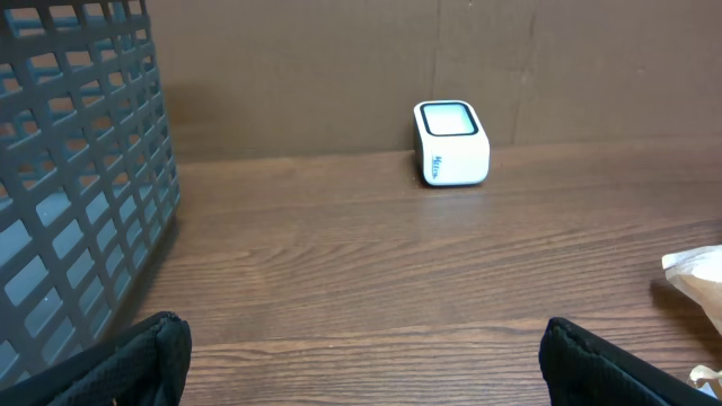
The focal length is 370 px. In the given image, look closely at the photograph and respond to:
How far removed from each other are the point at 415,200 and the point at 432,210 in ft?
0.105

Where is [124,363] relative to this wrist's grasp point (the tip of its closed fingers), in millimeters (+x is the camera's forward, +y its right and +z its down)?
(-22, -47, -2)

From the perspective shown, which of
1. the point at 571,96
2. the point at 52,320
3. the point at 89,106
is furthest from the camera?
the point at 571,96

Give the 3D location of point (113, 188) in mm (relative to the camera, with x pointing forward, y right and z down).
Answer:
(273, -187, -11)

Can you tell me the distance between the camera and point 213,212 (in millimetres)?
469

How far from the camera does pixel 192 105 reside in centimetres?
57.5

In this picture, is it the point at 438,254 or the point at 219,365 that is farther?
the point at 438,254

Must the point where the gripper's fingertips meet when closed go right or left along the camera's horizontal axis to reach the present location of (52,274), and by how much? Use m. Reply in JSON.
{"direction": "left", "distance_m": 0.171}

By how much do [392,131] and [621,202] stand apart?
33.9cm

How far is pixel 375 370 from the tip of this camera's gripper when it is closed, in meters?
0.198

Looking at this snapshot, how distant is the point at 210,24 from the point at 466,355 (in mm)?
536

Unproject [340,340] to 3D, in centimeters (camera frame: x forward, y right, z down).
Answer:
(29.5, -1.8, 10.9)

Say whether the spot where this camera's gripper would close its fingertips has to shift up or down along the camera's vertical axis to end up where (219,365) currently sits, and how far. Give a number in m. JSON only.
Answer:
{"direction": "down", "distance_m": 0.089}

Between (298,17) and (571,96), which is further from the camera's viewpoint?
(571,96)

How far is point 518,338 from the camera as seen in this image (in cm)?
29.1

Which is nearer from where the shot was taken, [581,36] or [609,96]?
[581,36]

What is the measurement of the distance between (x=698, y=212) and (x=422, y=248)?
0.345 m

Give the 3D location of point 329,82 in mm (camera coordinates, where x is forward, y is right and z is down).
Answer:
(570, -50, -189)

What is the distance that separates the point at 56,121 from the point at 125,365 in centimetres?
21.2

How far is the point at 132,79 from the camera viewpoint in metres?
0.316

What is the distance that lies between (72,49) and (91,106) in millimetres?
36

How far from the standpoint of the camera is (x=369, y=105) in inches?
23.23

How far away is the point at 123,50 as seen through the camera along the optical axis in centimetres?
30.2

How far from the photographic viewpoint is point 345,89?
57.6cm

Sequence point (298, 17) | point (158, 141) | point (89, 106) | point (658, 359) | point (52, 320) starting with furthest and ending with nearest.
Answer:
point (298, 17)
point (158, 141)
point (658, 359)
point (89, 106)
point (52, 320)

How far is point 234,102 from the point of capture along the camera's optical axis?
57.6 cm

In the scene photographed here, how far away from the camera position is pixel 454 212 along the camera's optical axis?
45.3cm
